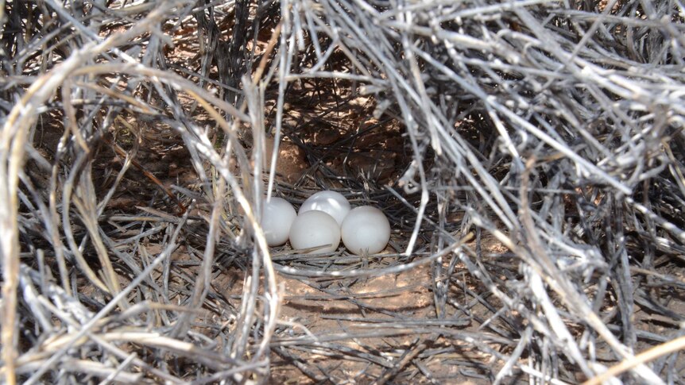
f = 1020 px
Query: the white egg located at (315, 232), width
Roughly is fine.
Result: 27 mm.
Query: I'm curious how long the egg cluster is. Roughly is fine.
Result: 69 mm.
